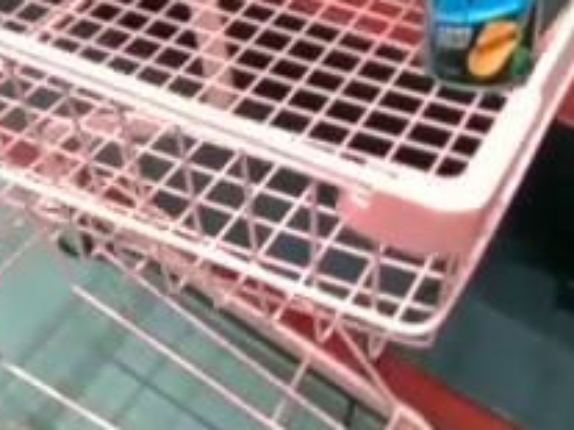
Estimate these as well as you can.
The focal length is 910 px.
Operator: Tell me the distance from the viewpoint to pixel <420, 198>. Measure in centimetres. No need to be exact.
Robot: 32 cm
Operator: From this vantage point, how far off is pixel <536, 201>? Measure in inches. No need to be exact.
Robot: 43 in
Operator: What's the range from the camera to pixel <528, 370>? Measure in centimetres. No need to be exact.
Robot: 101 cm
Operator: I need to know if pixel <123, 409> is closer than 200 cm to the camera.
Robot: yes
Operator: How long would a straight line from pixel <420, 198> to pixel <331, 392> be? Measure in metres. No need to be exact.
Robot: 0.74 m
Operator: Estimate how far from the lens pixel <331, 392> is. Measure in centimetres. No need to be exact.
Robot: 103 cm
